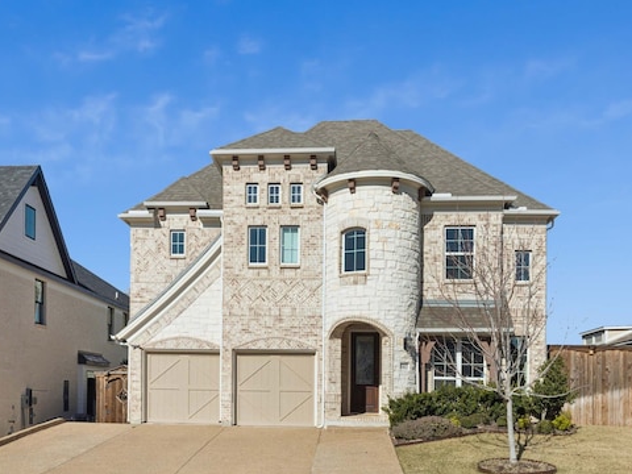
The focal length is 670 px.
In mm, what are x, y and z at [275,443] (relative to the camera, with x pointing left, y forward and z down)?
(1133, 18865, 5831)

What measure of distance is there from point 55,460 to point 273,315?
783 cm

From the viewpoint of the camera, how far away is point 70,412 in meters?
28.5

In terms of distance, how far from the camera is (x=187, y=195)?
2576cm

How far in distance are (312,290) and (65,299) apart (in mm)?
12147

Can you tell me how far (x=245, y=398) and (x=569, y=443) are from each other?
10324 millimetres

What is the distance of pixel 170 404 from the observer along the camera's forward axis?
2278 cm

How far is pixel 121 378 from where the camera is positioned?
23.7 m

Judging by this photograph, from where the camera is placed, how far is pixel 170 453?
1763 centimetres

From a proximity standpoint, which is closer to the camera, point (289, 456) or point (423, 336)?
point (289, 456)

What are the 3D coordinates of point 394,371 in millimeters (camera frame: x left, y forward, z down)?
(-2439, 20633, 4199)

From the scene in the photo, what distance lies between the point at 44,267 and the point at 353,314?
13.0 m

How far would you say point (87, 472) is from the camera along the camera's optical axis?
15.8m

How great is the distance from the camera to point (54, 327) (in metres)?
27.0

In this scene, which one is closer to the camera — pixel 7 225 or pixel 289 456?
pixel 289 456

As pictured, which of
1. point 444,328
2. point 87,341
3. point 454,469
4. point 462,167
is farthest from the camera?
point 87,341

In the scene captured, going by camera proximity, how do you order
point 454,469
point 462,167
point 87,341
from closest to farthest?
point 454,469, point 462,167, point 87,341

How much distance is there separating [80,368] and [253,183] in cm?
1284

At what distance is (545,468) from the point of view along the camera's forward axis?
47.2 feet

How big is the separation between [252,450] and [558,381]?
30.6 feet

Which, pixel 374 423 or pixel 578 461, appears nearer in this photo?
pixel 578 461

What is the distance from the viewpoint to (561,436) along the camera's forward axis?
18.0 metres

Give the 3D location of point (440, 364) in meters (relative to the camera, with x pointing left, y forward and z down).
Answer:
(-4.03, 21.44, 4.12)
